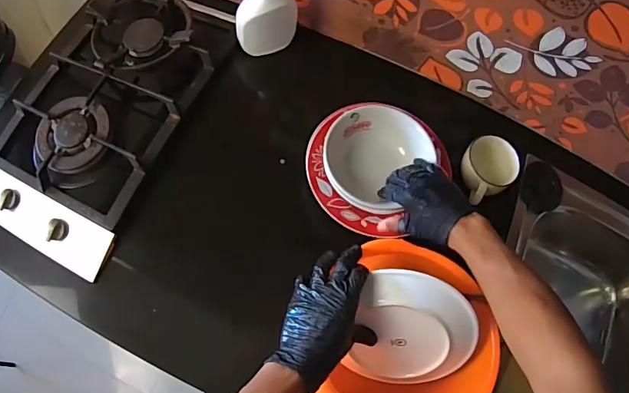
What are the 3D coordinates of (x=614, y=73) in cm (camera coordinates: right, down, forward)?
(45.4, -19.0, 59.6)

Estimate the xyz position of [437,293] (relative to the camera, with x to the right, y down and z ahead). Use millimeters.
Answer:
(137, 107, 505)

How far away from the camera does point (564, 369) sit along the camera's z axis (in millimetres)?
337

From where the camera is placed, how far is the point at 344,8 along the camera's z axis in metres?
0.75

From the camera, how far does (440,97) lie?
83.6cm

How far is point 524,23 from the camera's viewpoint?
1.996ft

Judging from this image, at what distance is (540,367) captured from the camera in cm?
36.2

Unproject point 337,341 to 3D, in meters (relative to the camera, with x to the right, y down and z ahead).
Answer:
(0.025, 0.154, 0.488)

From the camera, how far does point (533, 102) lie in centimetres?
73.7

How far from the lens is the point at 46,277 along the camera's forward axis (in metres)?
0.64

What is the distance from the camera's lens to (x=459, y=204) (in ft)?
1.87

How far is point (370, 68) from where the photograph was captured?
2.816 feet
